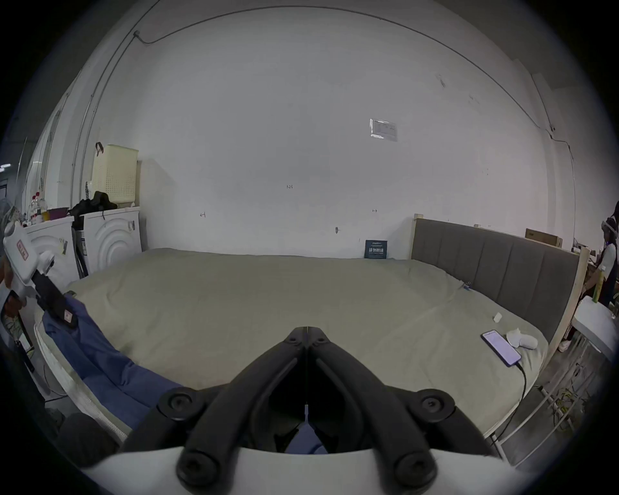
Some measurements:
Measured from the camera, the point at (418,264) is 103cm away.
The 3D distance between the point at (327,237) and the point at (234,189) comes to 74cm.
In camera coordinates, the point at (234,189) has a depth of 118cm.
